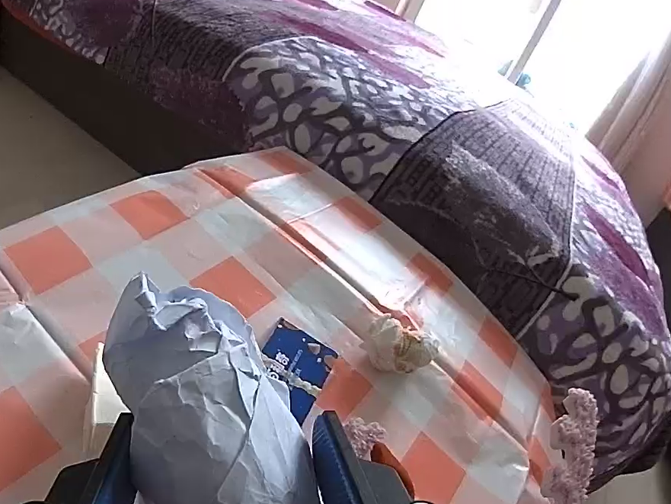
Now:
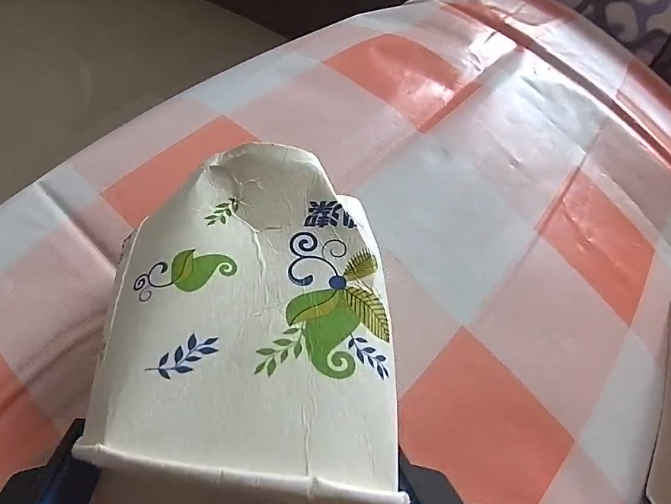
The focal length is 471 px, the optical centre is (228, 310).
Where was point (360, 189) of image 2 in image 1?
[106, 261]
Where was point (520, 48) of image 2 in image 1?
[233, 196]
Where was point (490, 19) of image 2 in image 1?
[224, 179]
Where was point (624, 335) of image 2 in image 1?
hidden
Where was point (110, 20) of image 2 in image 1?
[16, 138]
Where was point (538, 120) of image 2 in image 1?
[217, 235]
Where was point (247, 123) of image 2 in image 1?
[67, 230]
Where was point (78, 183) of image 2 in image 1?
out of view
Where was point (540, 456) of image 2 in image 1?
hidden
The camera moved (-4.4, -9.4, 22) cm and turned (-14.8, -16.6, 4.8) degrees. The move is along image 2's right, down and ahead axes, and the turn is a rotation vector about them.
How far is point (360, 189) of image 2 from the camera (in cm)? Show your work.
Match in image 1: (106, 261)
Lens distortion: too large to triangulate
Estimated depth ≈ 15.3 cm
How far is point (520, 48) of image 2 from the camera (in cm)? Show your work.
Match in image 1: (233, 196)
Lens distortion: too large to triangulate
Estimated depth ≈ 19.5 cm
